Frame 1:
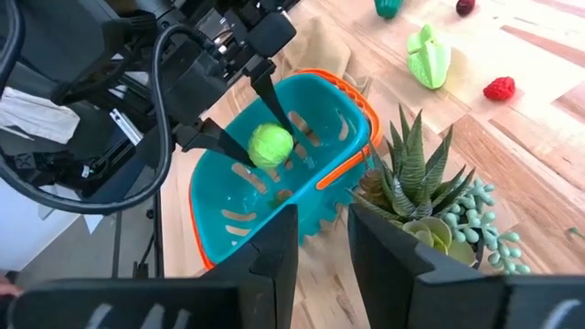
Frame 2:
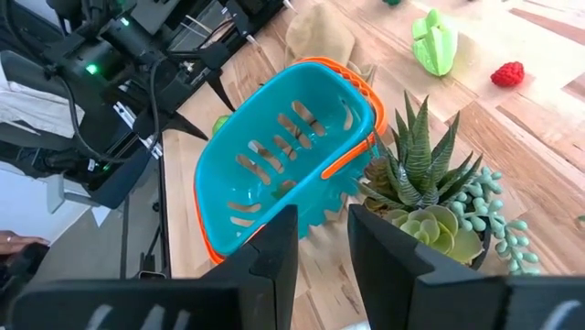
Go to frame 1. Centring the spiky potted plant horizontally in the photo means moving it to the left.
